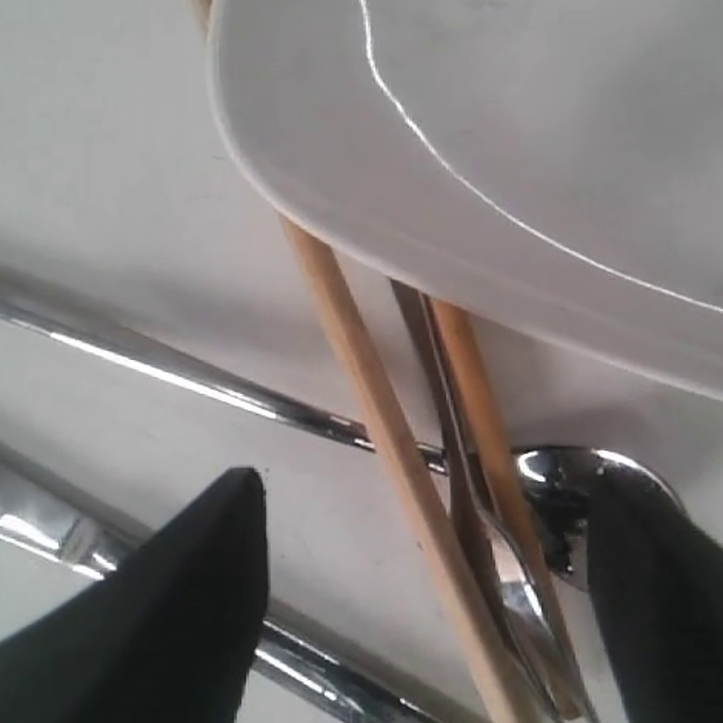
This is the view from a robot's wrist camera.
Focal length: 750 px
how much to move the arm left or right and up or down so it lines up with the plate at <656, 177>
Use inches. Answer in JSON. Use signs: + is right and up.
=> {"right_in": 2.1, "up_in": 1.6}
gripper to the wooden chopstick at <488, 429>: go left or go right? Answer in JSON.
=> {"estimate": "right"}
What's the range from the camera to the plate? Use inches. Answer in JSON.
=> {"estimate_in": 6.8}
